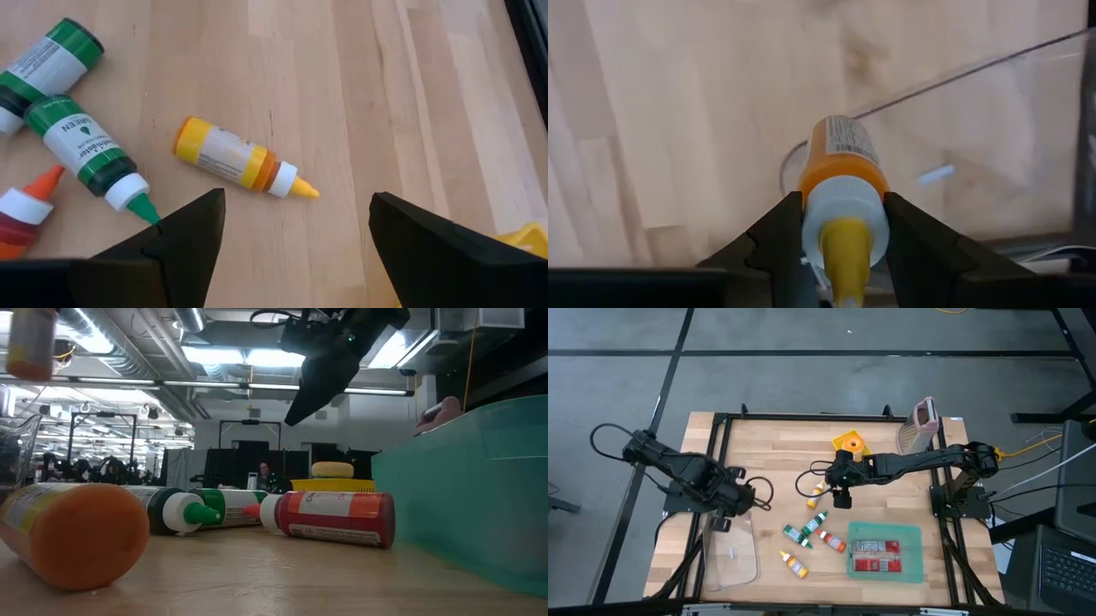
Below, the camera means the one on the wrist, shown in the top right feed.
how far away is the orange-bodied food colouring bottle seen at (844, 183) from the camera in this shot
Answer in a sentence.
From where the picture was taken, the orange-bodied food colouring bottle seen at (844, 183) is about 97 mm away.
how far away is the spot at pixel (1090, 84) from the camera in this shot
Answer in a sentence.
From where the picture was taken, the spot at pixel (1090, 84) is about 326 mm away.
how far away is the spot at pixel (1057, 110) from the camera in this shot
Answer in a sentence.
From where the picture was taken, the spot at pixel (1057, 110) is about 331 mm away.
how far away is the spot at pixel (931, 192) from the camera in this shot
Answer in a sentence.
From where the picture was taken, the spot at pixel (931, 192) is about 346 mm away.
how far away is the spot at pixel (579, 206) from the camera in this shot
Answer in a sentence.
From where the picture was taken, the spot at pixel (579, 206) is about 334 mm away.
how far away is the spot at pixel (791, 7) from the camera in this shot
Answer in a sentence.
From where the picture was taken, the spot at pixel (791, 7) is about 298 mm away.
